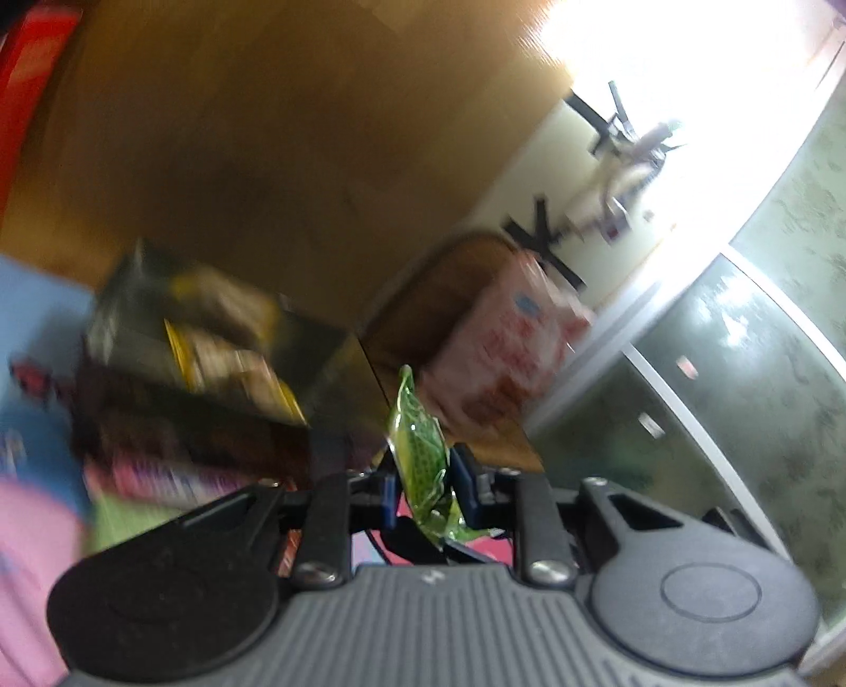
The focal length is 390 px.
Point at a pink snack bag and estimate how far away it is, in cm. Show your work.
Pixel: (500, 359)
Edge pixels: (448, 428), (557, 285)
Apparent span = √((557 - 448)² + (428 - 285)²) = 180 px
Actual span ≈ 22.4 cm
Depth = focal length · actual span / apparent span = 390 · 22.4 / 180 = 48.5 cm
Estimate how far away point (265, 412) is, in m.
0.188
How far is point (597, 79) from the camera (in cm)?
33.7
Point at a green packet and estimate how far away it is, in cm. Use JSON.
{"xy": [415, 437], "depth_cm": 14.6}
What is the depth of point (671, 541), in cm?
6.1
